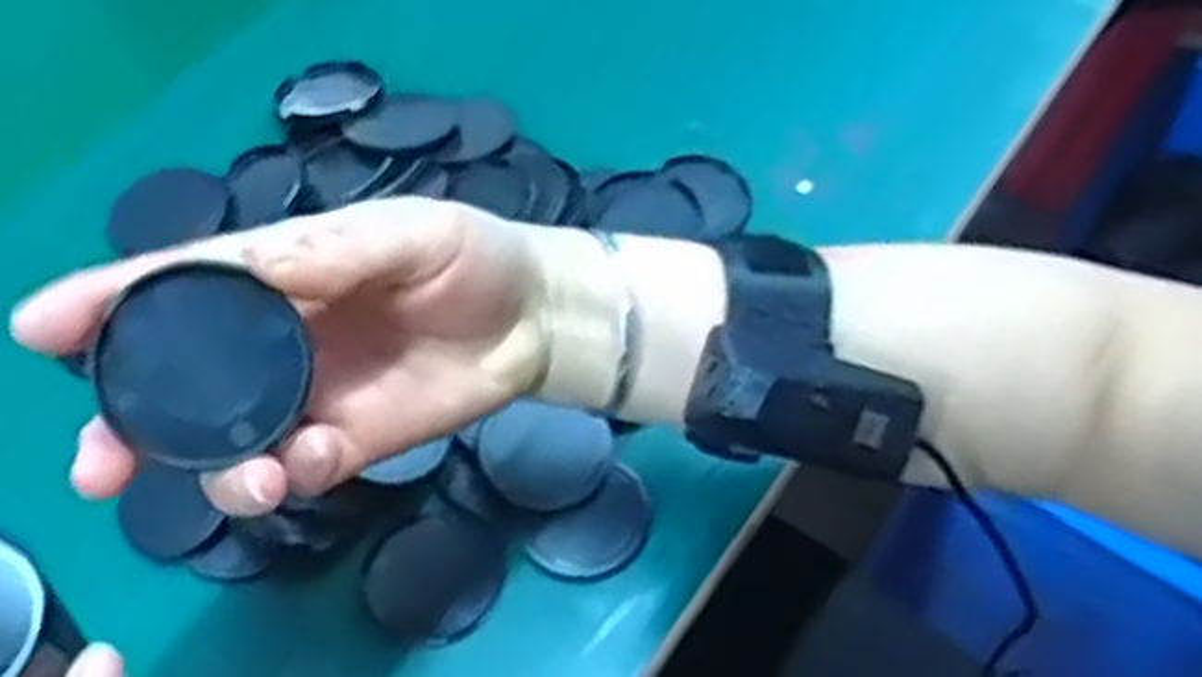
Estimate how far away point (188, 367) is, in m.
0.298
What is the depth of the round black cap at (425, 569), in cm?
44.7
